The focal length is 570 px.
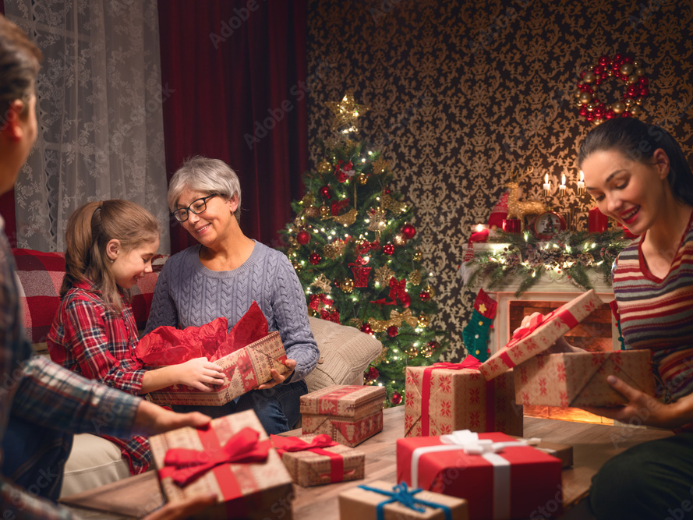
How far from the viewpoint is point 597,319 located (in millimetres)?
3891

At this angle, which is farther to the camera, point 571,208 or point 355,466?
point 571,208

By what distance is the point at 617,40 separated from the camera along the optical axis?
4168 millimetres

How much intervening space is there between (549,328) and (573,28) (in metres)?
3.67

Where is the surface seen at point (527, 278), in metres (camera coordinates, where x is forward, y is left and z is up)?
(3.85, -1.22, -0.13)

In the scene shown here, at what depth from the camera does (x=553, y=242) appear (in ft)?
12.4

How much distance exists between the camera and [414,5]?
4.98 m

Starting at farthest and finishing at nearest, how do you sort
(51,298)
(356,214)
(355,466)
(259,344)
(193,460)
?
(356,214)
(51,298)
(259,344)
(355,466)
(193,460)

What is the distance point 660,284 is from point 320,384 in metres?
1.50

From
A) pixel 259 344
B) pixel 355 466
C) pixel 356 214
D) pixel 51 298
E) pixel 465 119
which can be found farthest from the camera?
pixel 465 119

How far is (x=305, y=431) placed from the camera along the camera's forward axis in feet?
5.87

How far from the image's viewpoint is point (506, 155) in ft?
15.1

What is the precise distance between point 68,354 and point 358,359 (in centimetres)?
144

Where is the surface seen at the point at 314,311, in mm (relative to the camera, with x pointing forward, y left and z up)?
(3869, 219, -351)

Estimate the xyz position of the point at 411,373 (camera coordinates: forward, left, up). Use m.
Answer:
(1.71, -0.19, -0.34)

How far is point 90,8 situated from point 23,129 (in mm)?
2958

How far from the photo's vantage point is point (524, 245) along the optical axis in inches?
151

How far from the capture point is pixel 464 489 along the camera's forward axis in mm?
1132

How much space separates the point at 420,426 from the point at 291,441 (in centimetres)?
42

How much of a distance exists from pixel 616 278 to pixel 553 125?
300 cm

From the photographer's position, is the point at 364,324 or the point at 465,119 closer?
the point at 364,324

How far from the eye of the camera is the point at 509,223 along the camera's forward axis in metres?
4.14

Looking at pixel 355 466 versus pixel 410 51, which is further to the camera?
pixel 410 51
